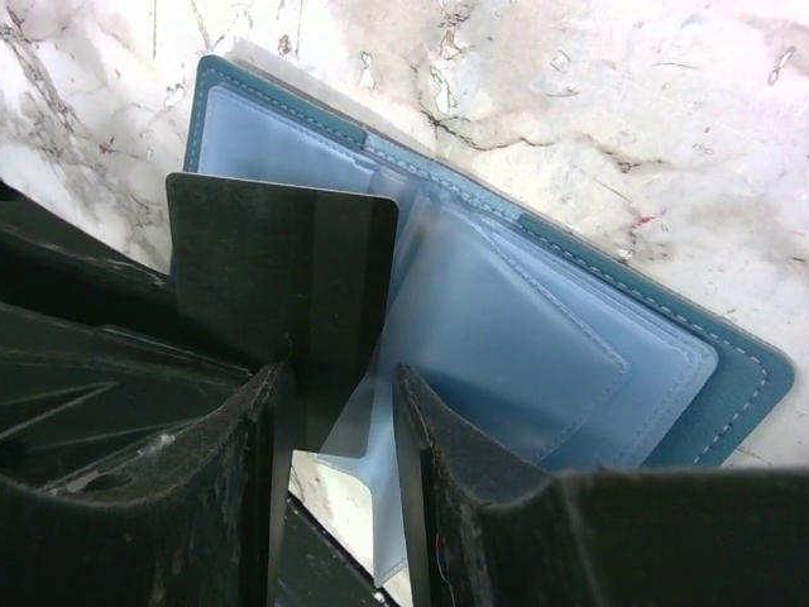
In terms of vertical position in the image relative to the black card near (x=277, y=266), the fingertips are further down.
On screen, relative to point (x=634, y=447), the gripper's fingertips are higher.
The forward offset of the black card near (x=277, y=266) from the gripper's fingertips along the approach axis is 1.8 cm.
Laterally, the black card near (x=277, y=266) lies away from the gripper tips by 1.7 cm left.
